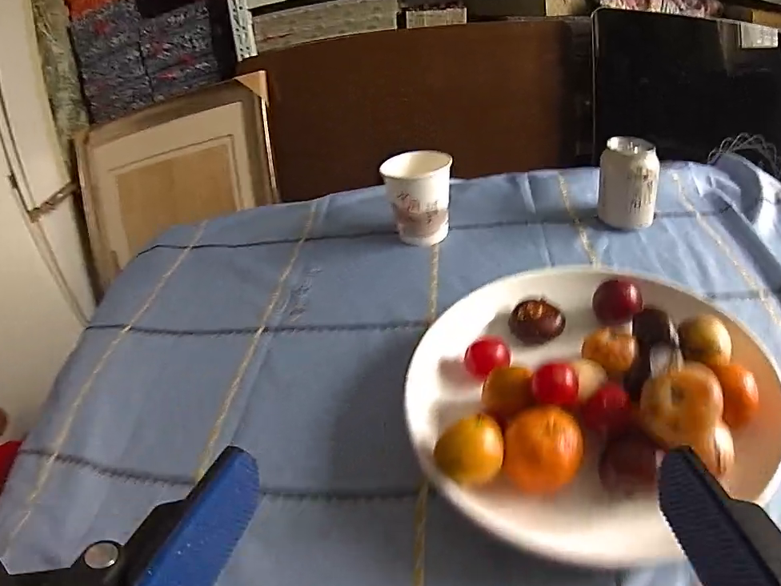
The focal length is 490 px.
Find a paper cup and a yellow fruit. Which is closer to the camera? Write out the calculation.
Paper cup: at (417, 179), depth ~ 46.4 cm
Yellow fruit: at (470, 447), depth ~ 24.8 cm
Comparison: 24.8 < 46.4
Closer: yellow fruit
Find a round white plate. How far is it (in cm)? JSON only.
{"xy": [582, 527], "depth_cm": 24.6}
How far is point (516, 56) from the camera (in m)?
1.141
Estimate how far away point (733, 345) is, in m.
0.327
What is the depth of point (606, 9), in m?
1.006
